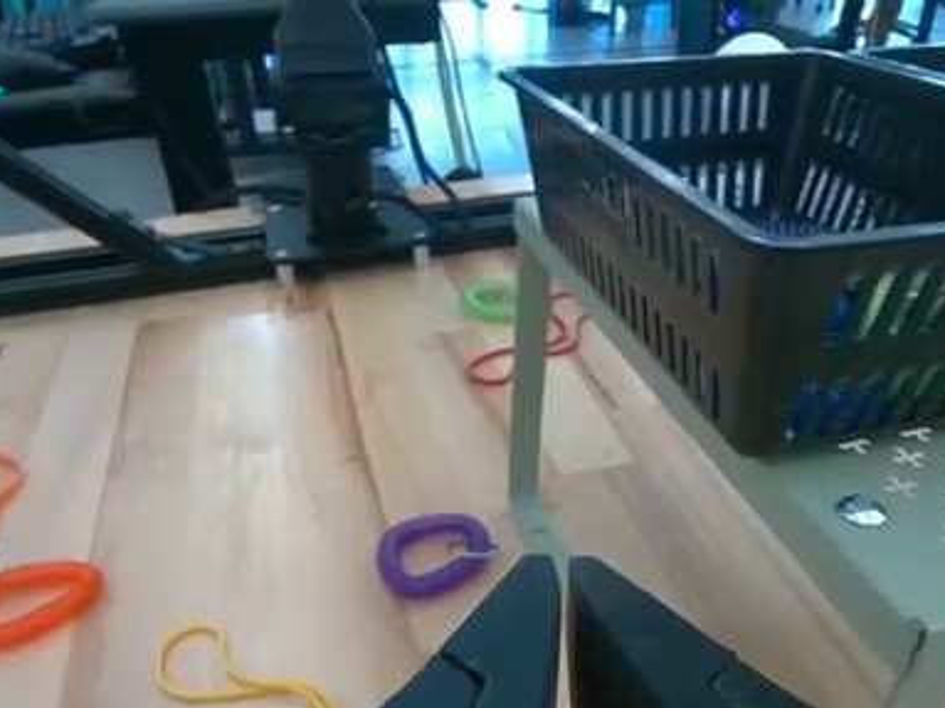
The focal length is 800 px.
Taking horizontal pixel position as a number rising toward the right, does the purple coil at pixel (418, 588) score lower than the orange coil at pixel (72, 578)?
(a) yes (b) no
b
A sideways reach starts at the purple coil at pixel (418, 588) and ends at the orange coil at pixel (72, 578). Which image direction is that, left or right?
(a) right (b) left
b
